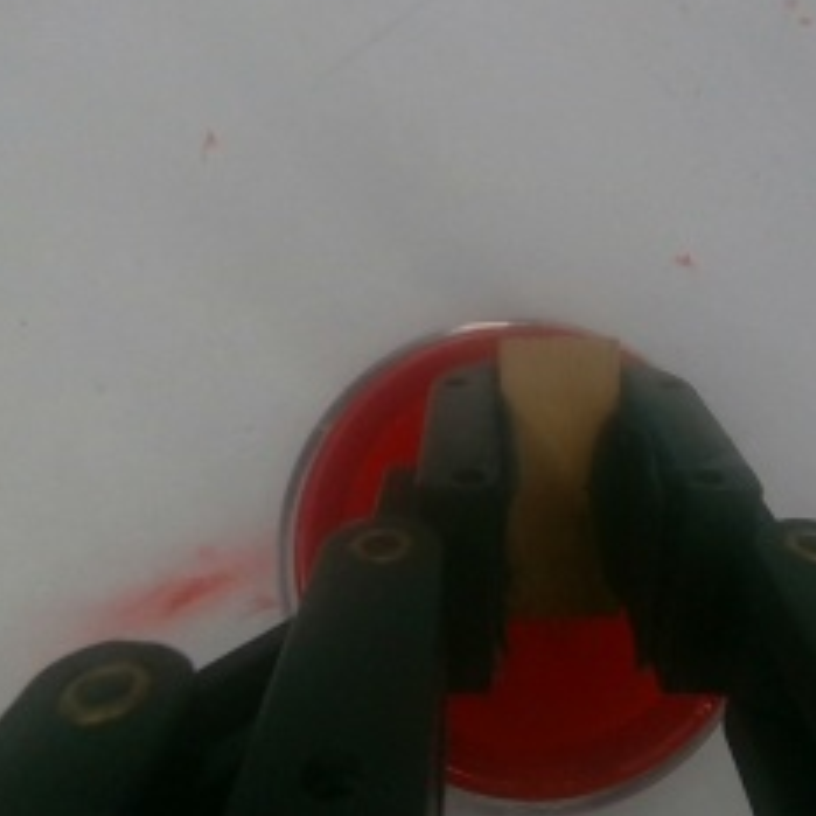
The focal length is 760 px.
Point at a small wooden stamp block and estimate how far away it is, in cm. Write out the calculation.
Position in the image: (558, 467)
Edges: (563, 334), (563, 618)
Span in pixels = 618 - 334 = 284 px
Physical span ≈ 3.5 cm
Distance from the camera = focal length × physical span / span in pixels = 760 × 3.5 / 284 = 9.4 cm
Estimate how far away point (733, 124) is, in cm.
17.4
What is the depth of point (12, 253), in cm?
14.3
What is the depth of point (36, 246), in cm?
14.4
